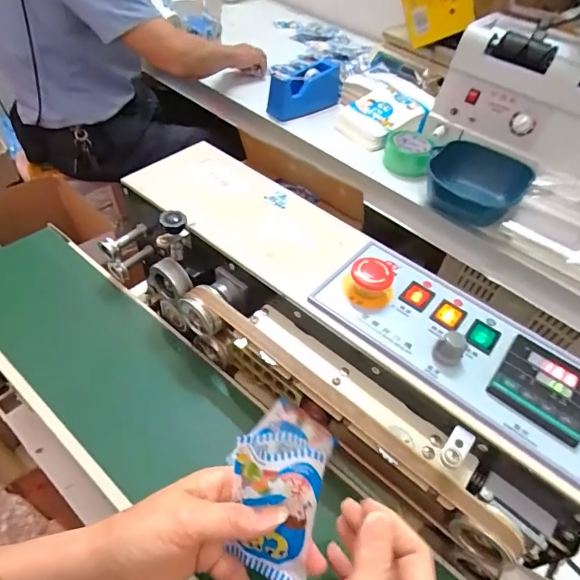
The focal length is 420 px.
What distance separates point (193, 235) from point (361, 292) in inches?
7.23

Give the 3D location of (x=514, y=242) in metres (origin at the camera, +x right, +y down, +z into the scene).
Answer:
(0.428, -0.092, 0.801)

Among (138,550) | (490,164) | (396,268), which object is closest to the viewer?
(138,550)

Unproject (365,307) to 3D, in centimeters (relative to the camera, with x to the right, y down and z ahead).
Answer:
(7.0, 1.6, 39.0)

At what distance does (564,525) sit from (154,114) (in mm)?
1292

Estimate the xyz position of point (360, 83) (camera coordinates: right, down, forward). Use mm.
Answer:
(199, -579, 1178)

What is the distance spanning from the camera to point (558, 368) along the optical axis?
0.355 metres

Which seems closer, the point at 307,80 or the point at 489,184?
the point at 489,184

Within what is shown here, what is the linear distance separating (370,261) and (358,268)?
14 mm

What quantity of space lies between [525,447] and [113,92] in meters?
1.152

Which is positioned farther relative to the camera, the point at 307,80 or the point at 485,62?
the point at 307,80

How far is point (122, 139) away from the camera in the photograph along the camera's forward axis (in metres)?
1.091

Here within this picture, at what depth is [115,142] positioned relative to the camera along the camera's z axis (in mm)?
1092

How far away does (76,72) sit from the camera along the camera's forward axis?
3.007ft

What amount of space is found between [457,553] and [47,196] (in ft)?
4.159

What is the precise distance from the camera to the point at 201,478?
0.935ft

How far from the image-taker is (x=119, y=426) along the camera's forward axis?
1.954ft

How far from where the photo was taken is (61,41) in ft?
2.774

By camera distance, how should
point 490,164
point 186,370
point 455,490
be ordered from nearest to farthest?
point 455,490 → point 186,370 → point 490,164

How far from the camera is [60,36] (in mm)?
839

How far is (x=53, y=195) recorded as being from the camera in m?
1.176

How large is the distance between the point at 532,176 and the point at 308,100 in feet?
1.925

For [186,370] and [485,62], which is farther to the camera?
[485,62]
